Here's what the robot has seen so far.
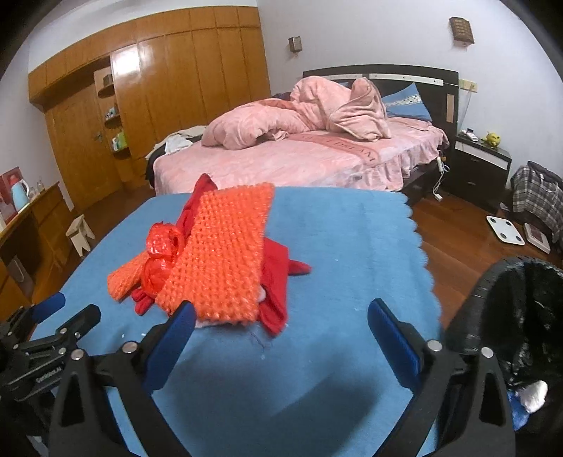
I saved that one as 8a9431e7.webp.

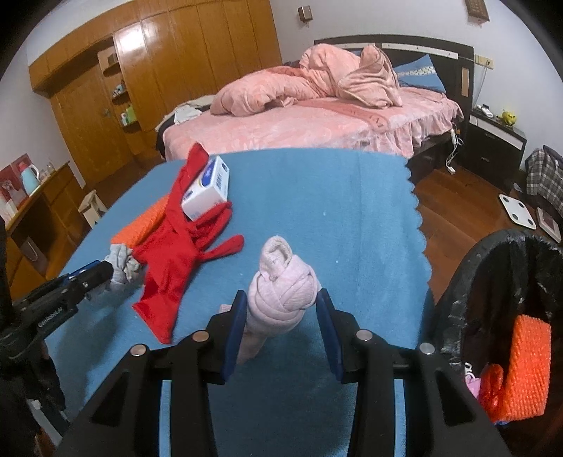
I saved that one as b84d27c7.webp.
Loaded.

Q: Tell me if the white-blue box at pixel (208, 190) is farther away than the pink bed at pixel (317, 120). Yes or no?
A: no
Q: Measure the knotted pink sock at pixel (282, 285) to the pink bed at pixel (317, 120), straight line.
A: about 74.1cm
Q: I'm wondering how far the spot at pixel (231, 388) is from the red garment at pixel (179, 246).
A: about 13.7cm
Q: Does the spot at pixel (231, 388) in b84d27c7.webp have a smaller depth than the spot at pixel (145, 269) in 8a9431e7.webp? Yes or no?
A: yes
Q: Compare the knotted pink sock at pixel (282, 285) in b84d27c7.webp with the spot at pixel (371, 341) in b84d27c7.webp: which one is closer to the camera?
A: the spot at pixel (371, 341) in b84d27c7.webp
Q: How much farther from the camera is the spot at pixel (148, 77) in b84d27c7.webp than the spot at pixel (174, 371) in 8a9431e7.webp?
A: 161.6cm
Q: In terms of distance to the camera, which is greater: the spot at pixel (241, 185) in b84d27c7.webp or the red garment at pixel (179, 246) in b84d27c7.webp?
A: the spot at pixel (241, 185) in b84d27c7.webp
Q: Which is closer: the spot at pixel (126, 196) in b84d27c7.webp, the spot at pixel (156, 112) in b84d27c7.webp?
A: the spot at pixel (126, 196) in b84d27c7.webp
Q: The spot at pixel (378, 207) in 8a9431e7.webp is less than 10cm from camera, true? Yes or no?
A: no
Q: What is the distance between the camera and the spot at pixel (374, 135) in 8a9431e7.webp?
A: about 86.6cm
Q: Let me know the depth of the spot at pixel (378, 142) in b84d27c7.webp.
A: about 71.1cm
